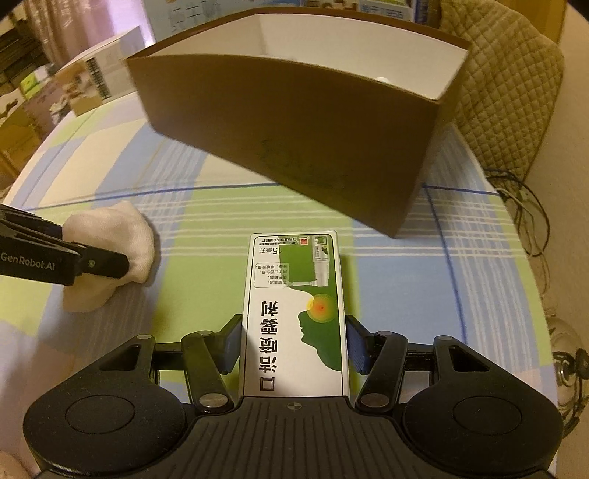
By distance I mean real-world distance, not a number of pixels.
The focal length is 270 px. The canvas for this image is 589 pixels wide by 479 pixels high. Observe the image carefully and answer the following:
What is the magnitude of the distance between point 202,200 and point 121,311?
122 millimetres

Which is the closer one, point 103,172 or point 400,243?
point 400,243

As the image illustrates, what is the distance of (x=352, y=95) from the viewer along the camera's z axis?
0.129 meters

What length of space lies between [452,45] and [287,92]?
251 millimetres

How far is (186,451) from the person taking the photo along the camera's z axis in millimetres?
40

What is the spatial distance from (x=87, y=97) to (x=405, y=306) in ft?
2.240

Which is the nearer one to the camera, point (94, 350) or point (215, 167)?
point (94, 350)

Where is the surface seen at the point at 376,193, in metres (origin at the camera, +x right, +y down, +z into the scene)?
(0.056, -0.042, 0.179)

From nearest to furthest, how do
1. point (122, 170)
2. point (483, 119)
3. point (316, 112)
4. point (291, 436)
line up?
point (291, 436), point (316, 112), point (122, 170), point (483, 119)

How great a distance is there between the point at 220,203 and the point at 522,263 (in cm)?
27.9

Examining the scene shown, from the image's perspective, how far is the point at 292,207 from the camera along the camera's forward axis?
9.01 inches

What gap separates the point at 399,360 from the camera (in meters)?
0.075

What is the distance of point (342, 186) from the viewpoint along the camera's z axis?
19.5 cm

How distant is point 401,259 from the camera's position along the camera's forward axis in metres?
0.195

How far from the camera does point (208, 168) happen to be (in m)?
0.265

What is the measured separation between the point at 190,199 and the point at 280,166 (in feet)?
0.301

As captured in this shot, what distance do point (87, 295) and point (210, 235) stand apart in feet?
0.368

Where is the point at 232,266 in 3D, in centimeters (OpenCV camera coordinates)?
(-4.6, 0.9, 20.3)

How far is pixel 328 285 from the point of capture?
5.45 inches

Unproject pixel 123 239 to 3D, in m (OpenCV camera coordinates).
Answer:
(-0.135, -0.012, 0.187)

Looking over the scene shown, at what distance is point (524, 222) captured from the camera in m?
0.575

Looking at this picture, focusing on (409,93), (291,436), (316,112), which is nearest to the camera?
(291,436)

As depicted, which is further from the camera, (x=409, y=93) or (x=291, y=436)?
(x=409, y=93)
